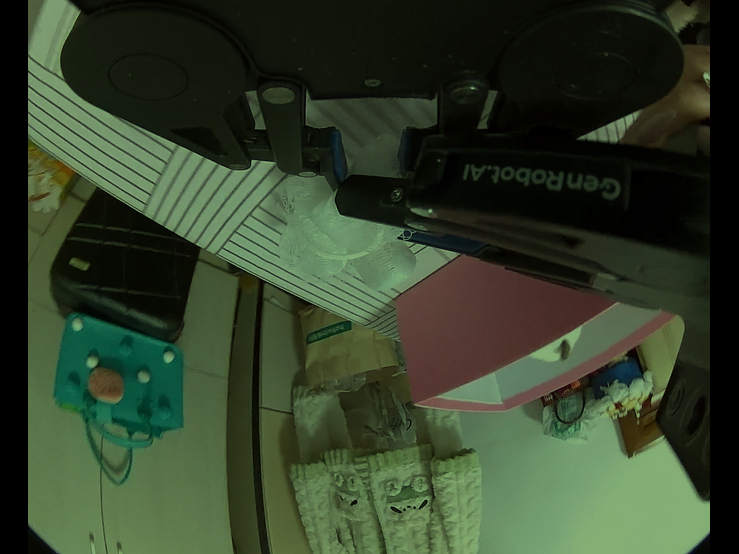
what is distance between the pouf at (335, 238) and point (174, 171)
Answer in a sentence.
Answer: The direct distance between the pouf at (335, 238) and point (174, 171) works out to 13.6 centimeters.
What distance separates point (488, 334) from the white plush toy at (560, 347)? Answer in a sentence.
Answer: The vector from point (488, 334) to the white plush toy at (560, 347) has a length of 9.7 centimeters.
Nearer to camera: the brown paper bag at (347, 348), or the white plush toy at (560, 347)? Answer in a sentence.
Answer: In this photo, of the brown paper bag at (347, 348) and the white plush toy at (560, 347), the one closer to the camera is the white plush toy.
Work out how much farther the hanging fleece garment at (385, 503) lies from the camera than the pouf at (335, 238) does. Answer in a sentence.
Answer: Subtracting the depth of the pouf at (335, 238) from that of the hanging fleece garment at (385, 503) gives 52.9 centimeters.
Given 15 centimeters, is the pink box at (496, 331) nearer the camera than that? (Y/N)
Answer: N
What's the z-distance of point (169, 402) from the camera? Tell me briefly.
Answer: Measured from the camera, point (169, 402) is 51.1 centimeters away.
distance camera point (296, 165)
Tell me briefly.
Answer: The range from the camera to point (296, 165) is 9.6 centimeters.
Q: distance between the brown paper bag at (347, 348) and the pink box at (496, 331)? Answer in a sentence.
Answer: Measured in 3D, the distance from the brown paper bag at (347, 348) to the pink box at (496, 331) is 85.7 centimeters.
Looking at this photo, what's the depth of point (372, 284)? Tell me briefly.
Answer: The camera is separated from point (372, 284) by 14.7 centimeters.
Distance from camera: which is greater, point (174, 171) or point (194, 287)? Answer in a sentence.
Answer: Between point (174, 171) and point (194, 287), the one lying at greater depth is point (194, 287).
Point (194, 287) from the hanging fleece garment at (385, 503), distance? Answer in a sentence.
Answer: The estimated distance from the hanging fleece garment at (385, 503) to point (194, 287) is 85.9 centimeters.
